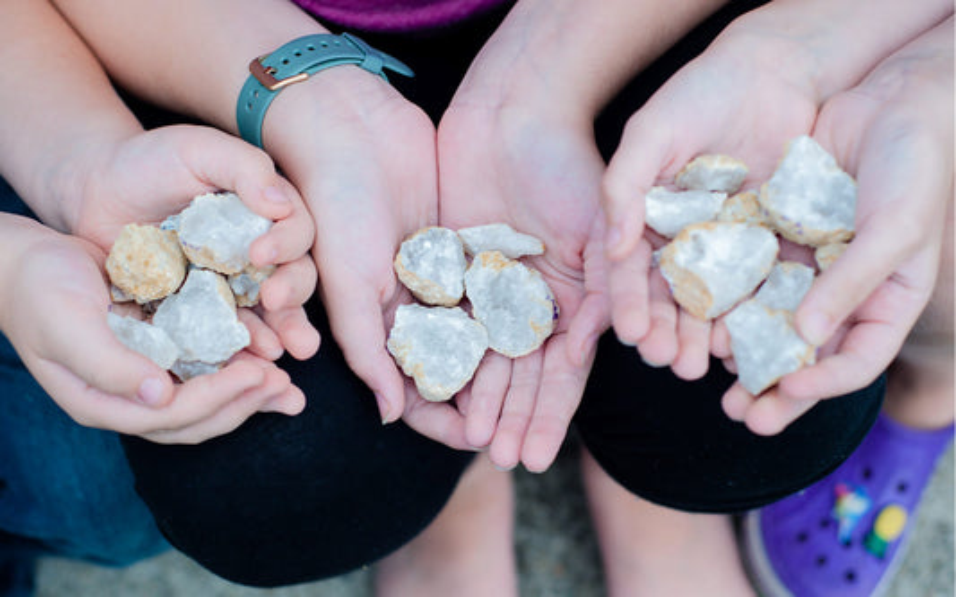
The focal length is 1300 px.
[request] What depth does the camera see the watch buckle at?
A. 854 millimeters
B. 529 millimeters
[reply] B
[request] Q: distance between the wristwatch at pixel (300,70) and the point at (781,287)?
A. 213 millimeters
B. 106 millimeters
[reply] A
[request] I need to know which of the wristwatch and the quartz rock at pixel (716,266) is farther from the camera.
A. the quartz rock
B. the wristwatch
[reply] B
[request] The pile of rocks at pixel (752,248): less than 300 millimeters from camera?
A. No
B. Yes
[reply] A
